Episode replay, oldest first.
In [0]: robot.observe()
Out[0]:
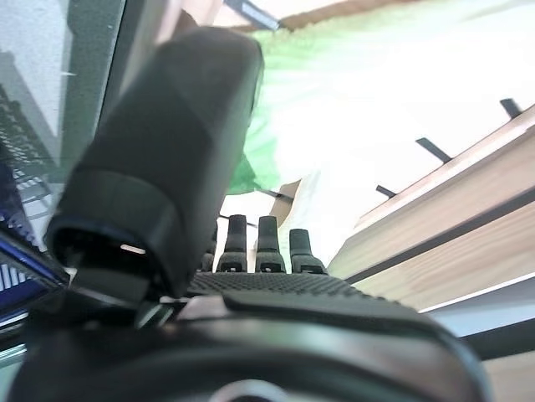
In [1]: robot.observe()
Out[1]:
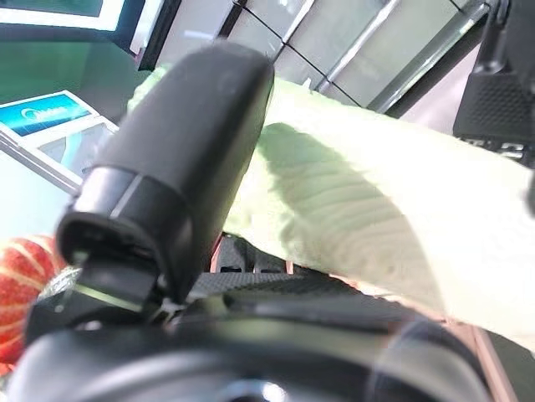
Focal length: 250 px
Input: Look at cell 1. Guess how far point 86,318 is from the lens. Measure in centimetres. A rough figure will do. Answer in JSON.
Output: {"result_cm": 5}
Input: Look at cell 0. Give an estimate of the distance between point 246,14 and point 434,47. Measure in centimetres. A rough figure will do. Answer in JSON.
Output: {"result_cm": 13}
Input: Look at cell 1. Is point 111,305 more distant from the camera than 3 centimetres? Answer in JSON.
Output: {"result": true}
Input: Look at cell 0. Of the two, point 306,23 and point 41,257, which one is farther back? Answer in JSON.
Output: {"result": "point 41,257"}
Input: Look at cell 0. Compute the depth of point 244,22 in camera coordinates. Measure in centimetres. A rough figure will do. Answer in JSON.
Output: {"result_cm": 18}
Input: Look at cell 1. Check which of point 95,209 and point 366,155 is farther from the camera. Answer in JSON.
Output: {"result": "point 366,155"}
